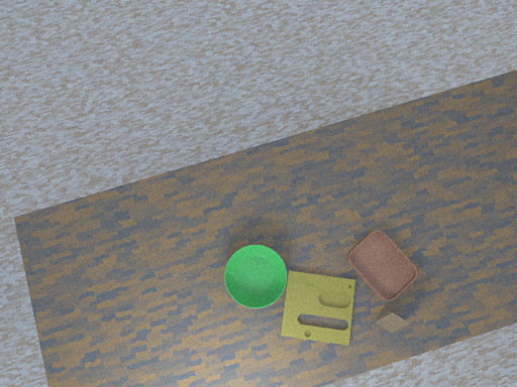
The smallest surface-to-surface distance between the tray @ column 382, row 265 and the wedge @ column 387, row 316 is 21 millimeters.
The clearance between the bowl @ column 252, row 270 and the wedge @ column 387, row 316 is 248 millimeters.
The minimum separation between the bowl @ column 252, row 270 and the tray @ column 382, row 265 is 166 millimeters.
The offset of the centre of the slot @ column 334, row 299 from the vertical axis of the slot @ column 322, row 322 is 64 millimeters.
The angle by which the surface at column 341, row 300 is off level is 1°.
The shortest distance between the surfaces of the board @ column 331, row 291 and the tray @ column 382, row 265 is 17 millimeters.
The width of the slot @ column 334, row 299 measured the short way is 40 millimeters.
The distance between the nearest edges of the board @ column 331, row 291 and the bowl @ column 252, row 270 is 20 millimeters.
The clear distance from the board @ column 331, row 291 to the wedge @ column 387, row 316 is 60 millimeters.
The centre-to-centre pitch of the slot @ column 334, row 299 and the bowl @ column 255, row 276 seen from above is 207 millimeters.
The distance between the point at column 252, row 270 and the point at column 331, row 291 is 208 millimeters.
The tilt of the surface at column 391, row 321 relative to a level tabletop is 61°.
